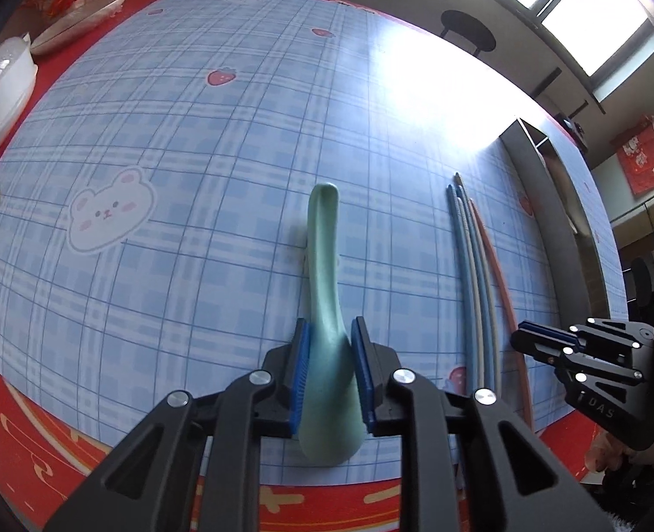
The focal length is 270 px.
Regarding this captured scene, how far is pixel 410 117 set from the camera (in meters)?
0.211

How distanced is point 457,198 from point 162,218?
20.8 centimetres

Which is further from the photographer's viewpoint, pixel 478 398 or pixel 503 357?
pixel 503 357

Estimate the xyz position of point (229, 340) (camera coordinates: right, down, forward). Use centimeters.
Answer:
(-4.7, 3.6, 12.1)

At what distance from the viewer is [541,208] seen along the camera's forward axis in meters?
0.217

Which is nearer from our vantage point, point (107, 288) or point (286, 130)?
point (107, 288)

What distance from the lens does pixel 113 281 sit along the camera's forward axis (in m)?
0.110

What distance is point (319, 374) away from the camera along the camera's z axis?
0.112 metres

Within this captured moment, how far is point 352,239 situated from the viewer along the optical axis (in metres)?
0.155

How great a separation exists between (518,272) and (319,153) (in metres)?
0.192

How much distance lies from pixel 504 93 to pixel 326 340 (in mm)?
539

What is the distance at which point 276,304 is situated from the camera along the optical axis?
13.2 cm

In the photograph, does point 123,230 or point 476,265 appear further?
point 476,265

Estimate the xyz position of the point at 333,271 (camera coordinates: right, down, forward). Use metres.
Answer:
(0.003, 0.003, 0.137)

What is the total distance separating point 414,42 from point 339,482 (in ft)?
1.725

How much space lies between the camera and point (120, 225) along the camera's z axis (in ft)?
0.391

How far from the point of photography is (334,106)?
7.41 inches

